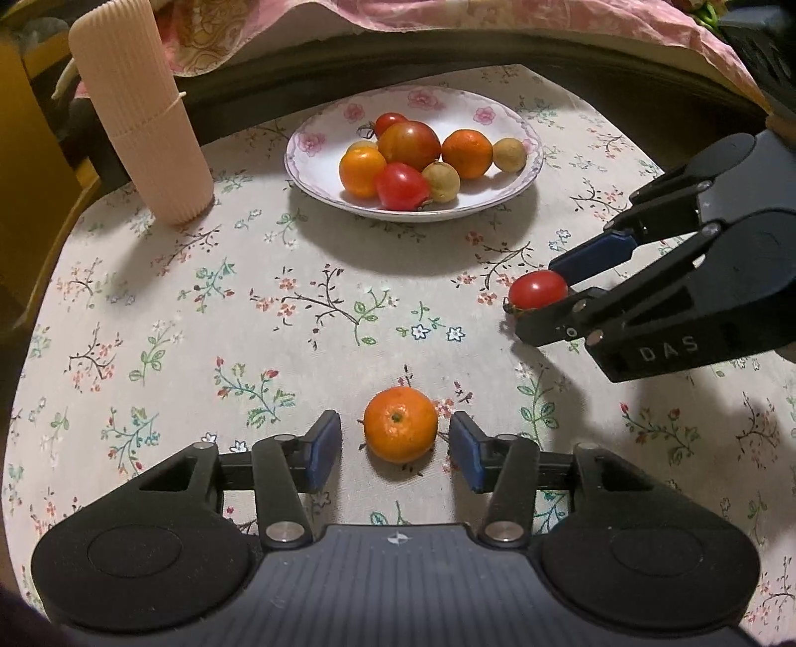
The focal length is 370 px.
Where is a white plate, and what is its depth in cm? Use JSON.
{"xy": [319, 169], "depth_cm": 24.7}
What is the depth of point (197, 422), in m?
0.170
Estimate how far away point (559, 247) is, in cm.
22.1
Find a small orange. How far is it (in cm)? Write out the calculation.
Location: (401, 431)
Endpoints: (398, 464), (402, 386)
Size in the image = √((402 - 398)² + (464 - 386)²) = 78 px
Real size ≈ 3.1 cm
Depth = focal length × real size / size in the image = 370 × 3.1 / 78 = 14.7 cm
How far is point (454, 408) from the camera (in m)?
0.173
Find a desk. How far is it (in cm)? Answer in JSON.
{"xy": [199, 319], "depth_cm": 20.4}
